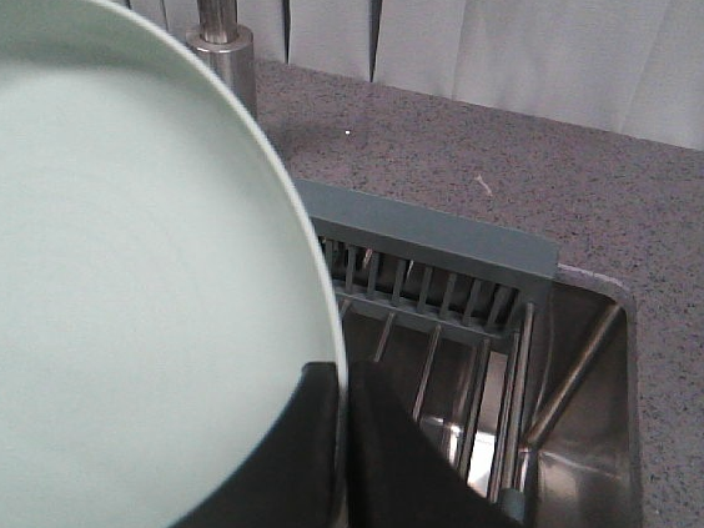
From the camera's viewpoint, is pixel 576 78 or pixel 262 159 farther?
pixel 576 78

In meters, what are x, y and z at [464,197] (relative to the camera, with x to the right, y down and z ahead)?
(0.082, -0.048, 0.451)

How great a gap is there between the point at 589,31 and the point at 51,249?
0.436 meters

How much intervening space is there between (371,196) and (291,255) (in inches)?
12.14

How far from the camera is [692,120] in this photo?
497mm

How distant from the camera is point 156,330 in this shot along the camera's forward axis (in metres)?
0.153

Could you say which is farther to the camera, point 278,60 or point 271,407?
point 278,60

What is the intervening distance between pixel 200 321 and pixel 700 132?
487 millimetres

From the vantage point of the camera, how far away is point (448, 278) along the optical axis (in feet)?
1.388

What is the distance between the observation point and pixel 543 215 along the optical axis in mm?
442

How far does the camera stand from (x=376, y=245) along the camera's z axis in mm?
423

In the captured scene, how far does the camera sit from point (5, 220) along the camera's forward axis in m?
0.167

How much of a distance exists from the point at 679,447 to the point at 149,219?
11.35 inches

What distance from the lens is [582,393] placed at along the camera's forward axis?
0.394 m

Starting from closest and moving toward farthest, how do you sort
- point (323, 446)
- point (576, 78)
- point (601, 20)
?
point (323, 446)
point (601, 20)
point (576, 78)

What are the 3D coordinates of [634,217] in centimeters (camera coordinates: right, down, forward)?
(20.0, -3.3, 44.5)

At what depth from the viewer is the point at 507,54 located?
0.508 m

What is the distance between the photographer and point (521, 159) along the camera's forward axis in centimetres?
48.8

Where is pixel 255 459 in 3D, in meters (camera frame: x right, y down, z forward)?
(-0.013, 0.026, 0.082)

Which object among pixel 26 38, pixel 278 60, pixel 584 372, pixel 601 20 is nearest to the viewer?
pixel 26 38

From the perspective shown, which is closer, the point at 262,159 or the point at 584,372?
the point at 262,159

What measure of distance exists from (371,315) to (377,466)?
376 mm

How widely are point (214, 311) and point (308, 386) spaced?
52 mm
